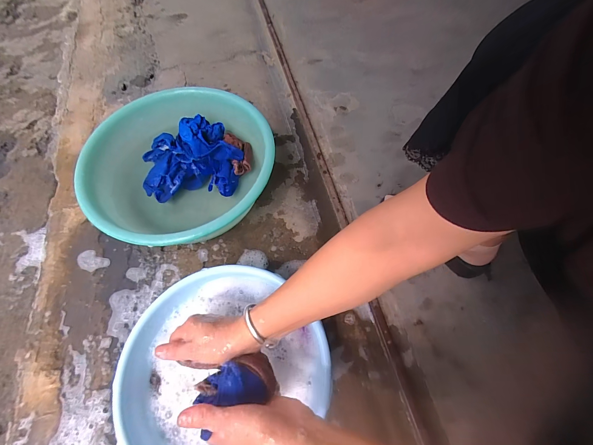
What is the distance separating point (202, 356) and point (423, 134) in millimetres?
400

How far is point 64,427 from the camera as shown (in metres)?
0.427

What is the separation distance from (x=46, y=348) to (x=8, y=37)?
1.024m

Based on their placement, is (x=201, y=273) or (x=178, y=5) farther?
(x=178, y=5)

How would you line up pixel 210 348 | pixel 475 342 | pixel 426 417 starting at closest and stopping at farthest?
pixel 210 348 → pixel 426 417 → pixel 475 342

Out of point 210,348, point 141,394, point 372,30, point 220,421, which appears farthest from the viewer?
point 372,30

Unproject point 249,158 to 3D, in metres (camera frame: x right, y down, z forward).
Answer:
(-0.101, -0.137, 0.595)

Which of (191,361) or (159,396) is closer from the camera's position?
(191,361)

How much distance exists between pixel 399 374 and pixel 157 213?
1.758ft

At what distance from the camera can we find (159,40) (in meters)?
0.854

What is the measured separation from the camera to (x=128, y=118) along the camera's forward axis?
569mm

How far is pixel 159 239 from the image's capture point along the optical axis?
43.7 centimetres

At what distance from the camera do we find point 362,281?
0.294 metres

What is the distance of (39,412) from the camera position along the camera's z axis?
17.02 inches

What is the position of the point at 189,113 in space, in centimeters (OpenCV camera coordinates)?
(-23.8, -24.3, 61.3)

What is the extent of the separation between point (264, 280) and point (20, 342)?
0.446 meters

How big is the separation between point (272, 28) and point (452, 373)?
1.030 metres

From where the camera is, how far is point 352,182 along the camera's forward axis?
654 mm

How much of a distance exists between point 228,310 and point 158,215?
0.805ft

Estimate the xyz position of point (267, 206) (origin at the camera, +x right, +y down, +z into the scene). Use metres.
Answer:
(-0.064, -0.036, 0.603)

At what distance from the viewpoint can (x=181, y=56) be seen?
827 mm

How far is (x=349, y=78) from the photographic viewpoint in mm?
807

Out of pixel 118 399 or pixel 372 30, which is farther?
pixel 372 30
